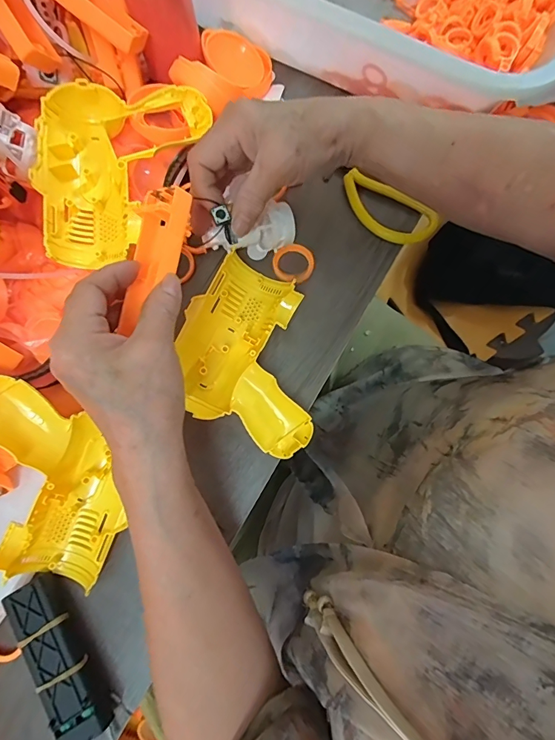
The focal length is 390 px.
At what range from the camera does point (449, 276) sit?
646 millimetres

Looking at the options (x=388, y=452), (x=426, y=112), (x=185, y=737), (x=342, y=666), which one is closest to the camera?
(x=342, y=666)

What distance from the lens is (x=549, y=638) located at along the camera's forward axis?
14.4cm

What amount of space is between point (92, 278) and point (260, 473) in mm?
188

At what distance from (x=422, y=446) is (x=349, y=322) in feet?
0.398

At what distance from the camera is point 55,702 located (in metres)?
0.262

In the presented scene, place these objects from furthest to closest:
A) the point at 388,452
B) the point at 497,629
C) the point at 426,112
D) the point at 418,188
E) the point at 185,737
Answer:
the point at 388,452 → the point at 418,188 → the point at 426,112 → the point at 185,737 → the point at 497,629

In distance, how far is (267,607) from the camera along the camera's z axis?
0.413 m

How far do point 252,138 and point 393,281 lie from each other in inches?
15.71

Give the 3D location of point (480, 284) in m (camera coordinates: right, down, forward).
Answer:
(0.330, -0.138, 0.642)

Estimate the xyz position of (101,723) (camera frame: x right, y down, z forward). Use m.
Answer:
(-0.117, 0.235, 0.262)

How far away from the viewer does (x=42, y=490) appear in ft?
0.885

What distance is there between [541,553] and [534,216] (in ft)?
0.716

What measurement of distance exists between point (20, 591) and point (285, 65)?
0.499 metres

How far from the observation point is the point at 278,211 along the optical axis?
0.316 m

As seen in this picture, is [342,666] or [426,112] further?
[426,112]

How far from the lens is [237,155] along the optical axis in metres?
0.263

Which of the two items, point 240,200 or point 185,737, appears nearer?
point 185,737

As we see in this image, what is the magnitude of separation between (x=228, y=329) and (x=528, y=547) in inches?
9.75

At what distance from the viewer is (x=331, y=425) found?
16.96 inches

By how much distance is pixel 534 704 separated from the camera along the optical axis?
134mm

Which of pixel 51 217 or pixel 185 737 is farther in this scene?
pixel 51 217

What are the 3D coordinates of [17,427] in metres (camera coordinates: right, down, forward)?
(-0.182, 0.040, 0.277)
